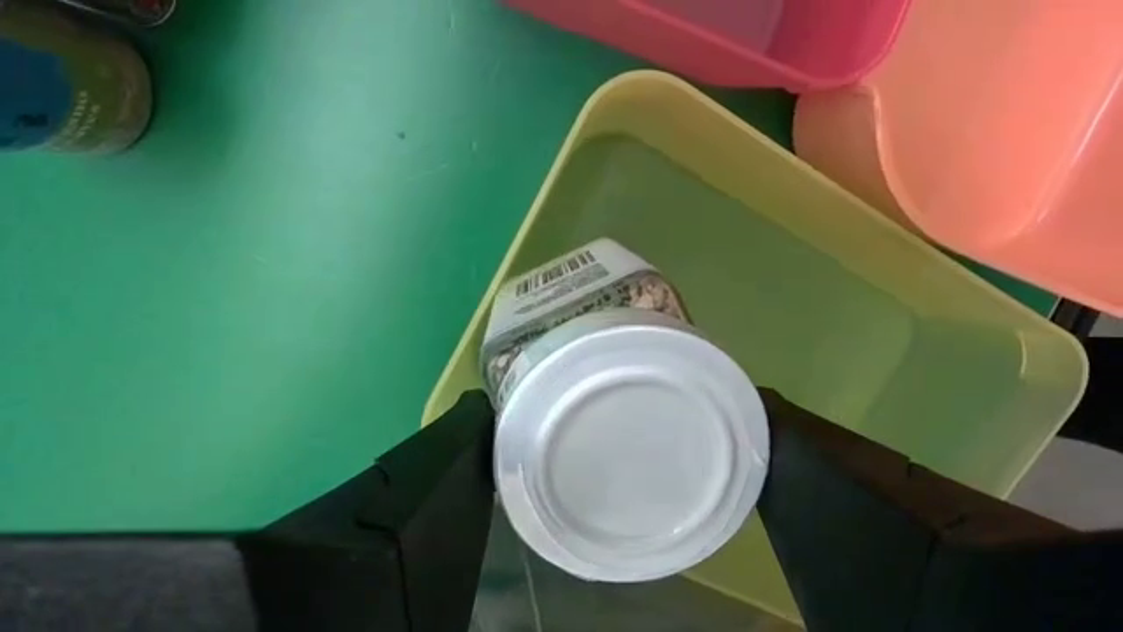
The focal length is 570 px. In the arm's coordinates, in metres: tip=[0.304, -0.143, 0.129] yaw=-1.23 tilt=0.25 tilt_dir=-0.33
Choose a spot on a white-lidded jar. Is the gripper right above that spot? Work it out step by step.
White-lidded jar: pixel (629, 439)
Spot straight below the gripper: (619, 420)
Error right in the image ≈ -0.003 m
Error up in the image ≈ 0.002 m
Image right, in the arm's axes = (cos(yaw), sin(yaw)) = (cos(-1.23), sin(-1.23)) = (0.334, -0.942)
Image up, in the arm's axes = (-sin(yaw), cos(yaw)) = (0.942, 0.334)
Move = error right · image right + error up · image up = -0.003 · (0.334, -0.942) + 0.002 · (0.942, 0.334) = (0.001, 0.003) m
New position = tip + move = (0.304, -0.143) + (0.001, 0.003) = (0.305, -0.140) m
Length of the move = √(0.001² + 0.003²) = 0.003 m
Lined up (within 0.02 m)? 0.003 < 0.02, so yes
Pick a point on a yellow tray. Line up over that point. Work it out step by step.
Yellow tray: pixel (825, 299)
Spot straight below the gripper: (619, 420)
Error right in the image ≈ 0.117 m
Error up in the image ≈ 0.008 m
Image right, in the arm's axes = (cos(yaw), sin(yaw)) = (cos(-1.23), sin(-1.23)) = (0.334, -0.942)
Image up, in the arm's axes = (-sin(yaw), cos(yaw)) = (0.942, 0.334)
Move = error right · image right + error up · image up = 0.117 · (0.334, -0.942) + 0.008 · (0.942, 0.334) = (0.047, -0.108) m
New position = tip + move = (0.304, -0.143) + (0.047, -0.108) = (0.351, -0.251) m
Length of the move = √(0.047² + (-0.108)²) = 0.118 m
Lined up before the move (within 0.02 m)? 0.118 ≥ 0.02, so no
